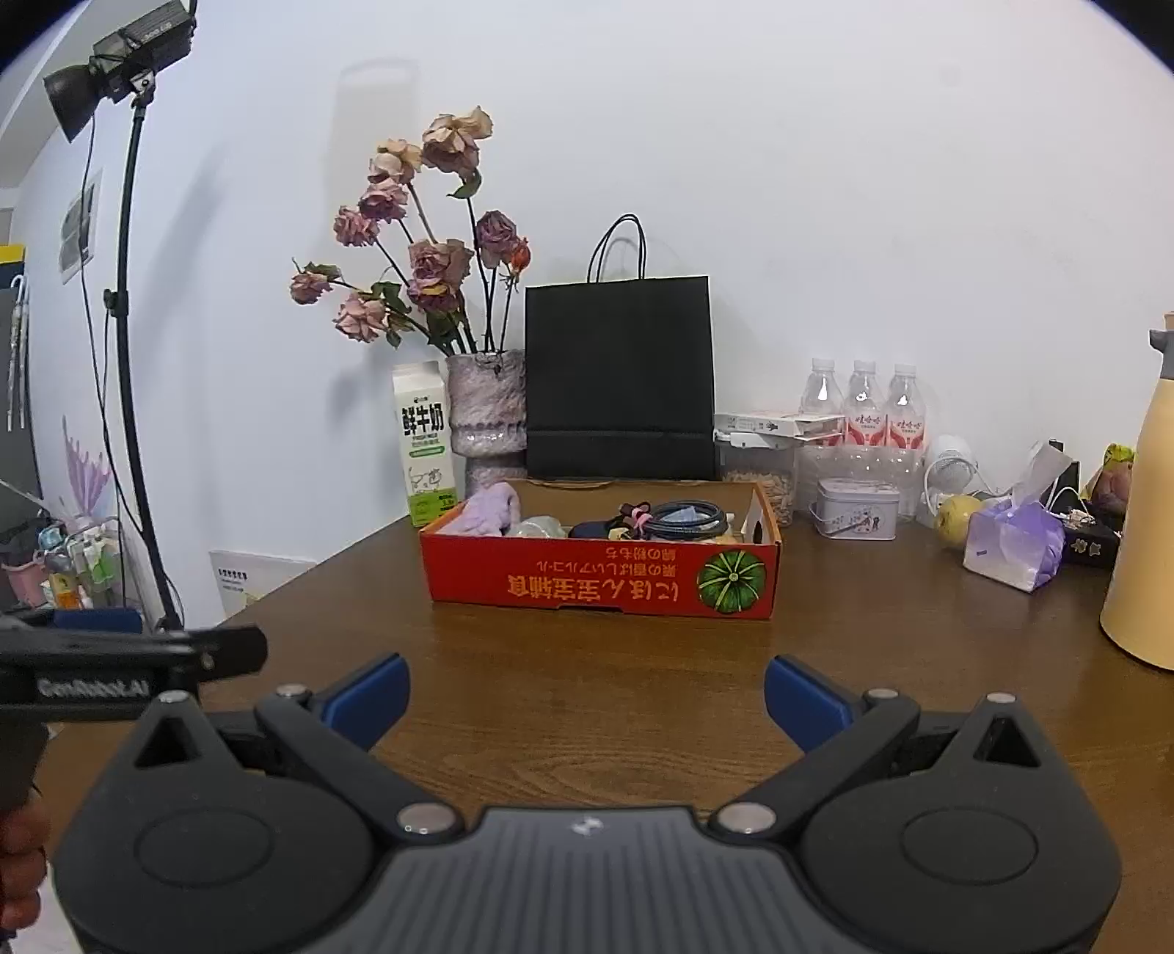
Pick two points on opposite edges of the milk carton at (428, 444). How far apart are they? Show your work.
Physical size ≈ 7.2 cm
Opposite edges: (400, 448), (449, 442)
Apparent size = √((449 − 400)² + (448 − 442)²) = 49 px
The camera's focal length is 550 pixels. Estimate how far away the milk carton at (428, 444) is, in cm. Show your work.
Distance = focal length × physical size ÷ apparent size = 550 × 7.2 ÷ 49 = 80.8 cm
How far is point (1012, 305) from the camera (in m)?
0.592
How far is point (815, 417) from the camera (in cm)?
63.3
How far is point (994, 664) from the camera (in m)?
0.349
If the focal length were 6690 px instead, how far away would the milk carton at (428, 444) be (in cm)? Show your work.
Distance = focal length × physical size ÷ apparent size = 6690 × 7.2 ÷ 49 = 983.0 cm
